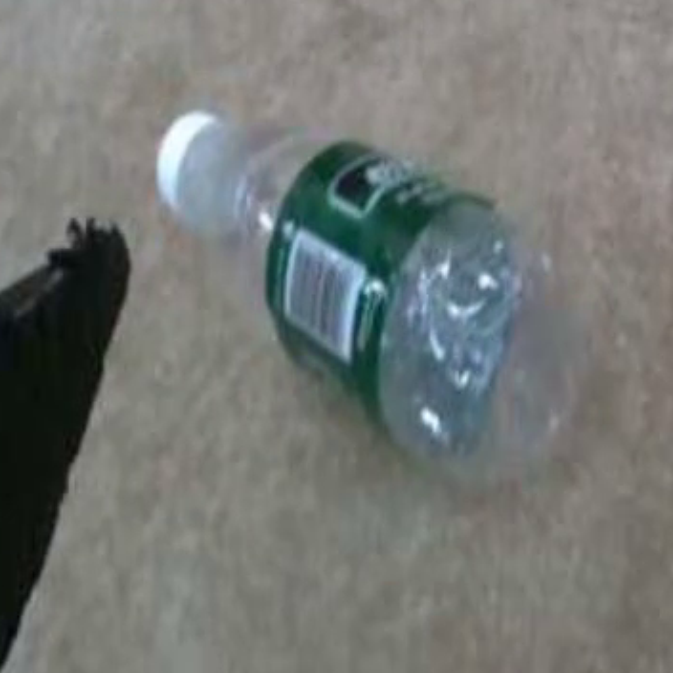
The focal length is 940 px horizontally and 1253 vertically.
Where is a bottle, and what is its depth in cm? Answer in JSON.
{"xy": [394, 280], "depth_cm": 25.6}
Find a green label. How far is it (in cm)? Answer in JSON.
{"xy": [356, 209], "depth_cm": 27.3}
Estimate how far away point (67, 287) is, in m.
0.106
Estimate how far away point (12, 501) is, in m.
0.092
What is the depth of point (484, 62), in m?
0.385
